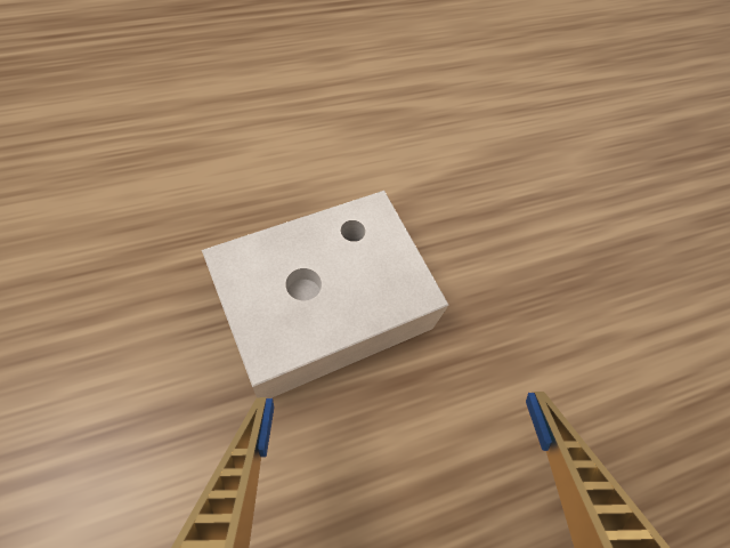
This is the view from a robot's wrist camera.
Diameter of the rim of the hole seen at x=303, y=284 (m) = 0.013
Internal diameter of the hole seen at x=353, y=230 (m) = 0.010
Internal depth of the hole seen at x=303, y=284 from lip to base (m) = 0.010
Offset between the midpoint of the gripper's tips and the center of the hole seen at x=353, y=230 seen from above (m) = 0.074
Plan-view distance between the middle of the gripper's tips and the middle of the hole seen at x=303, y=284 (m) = 0.057
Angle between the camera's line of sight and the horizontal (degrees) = 63
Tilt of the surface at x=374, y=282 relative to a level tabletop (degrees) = 0
